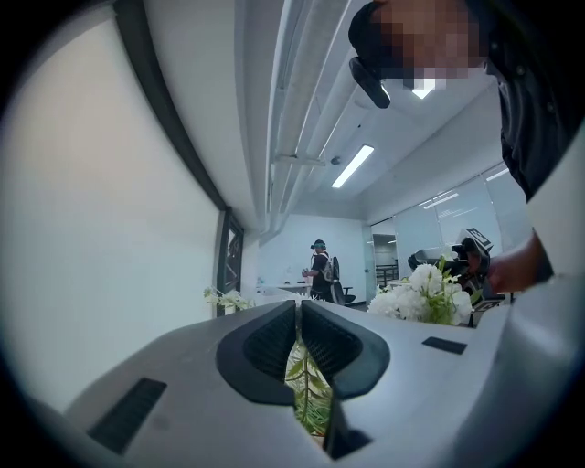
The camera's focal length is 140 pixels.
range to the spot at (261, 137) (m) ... 0.81
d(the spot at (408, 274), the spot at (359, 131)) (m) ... 2.91
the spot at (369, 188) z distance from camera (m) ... 3.41
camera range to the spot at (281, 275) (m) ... 2.84
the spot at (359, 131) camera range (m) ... 1.81
